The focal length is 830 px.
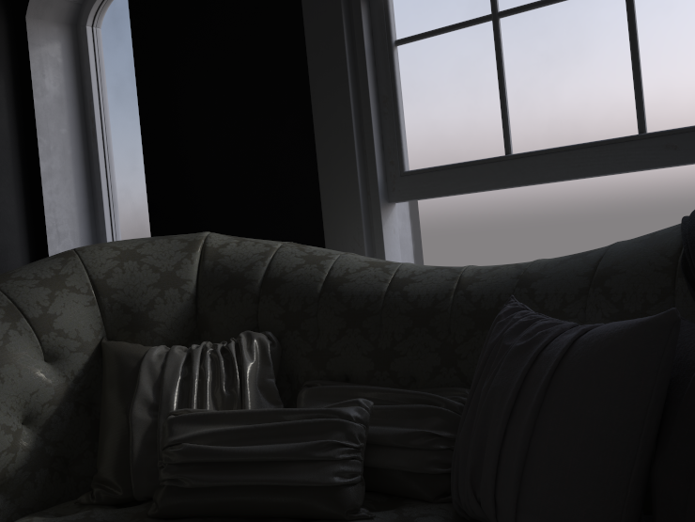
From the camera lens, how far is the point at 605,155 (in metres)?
2.46

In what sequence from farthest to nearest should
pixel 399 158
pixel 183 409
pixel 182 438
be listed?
1. pixel 399 158
2. pixel 183 409
3. pixel 182 438

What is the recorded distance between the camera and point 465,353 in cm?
205

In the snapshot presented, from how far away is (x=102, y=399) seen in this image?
2279mm

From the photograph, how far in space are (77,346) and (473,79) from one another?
4.90ft

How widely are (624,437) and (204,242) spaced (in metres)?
1.54

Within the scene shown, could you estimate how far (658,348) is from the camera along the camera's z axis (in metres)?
1.45

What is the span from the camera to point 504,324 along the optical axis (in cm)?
183

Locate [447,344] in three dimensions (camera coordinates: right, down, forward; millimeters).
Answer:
(251, 210, 2096)

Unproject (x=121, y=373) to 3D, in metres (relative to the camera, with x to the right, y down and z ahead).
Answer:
(-0.62, 0.31, 2.28)

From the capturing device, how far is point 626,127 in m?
2.44

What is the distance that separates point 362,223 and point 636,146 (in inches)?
37.6

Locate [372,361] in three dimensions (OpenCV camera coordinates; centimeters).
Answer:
(7, 26, 220)

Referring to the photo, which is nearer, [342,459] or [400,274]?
[342,459]

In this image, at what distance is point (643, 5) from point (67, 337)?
6.23 feet

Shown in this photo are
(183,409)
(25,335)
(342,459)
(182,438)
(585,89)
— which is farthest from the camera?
(585,89)

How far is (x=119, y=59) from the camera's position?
4398mm

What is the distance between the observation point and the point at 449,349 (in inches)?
82.1

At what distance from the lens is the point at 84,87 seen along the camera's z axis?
4534 mm

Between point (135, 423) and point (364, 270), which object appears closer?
point (135, 423)

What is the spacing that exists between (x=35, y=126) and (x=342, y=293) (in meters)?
2.68

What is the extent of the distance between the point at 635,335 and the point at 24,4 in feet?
12.7

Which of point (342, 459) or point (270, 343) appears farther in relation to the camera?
point (270, 343)
